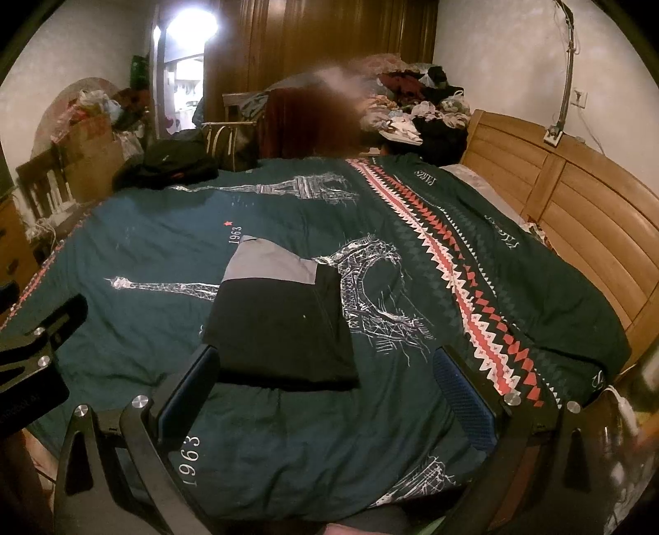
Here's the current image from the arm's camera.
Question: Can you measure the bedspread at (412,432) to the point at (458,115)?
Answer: 1596 millimetres

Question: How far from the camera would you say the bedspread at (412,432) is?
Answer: 303 millimetres

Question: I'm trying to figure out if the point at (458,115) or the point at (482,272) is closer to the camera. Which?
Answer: the point at (482,272)

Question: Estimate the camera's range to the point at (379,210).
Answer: 796 millimetres

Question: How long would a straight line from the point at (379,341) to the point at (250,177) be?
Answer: 901 millimetres

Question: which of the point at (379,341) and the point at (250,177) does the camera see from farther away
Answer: the point at (250,177)

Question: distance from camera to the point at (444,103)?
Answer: 1190 millimetres

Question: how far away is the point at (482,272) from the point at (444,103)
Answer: 1267 millimetres

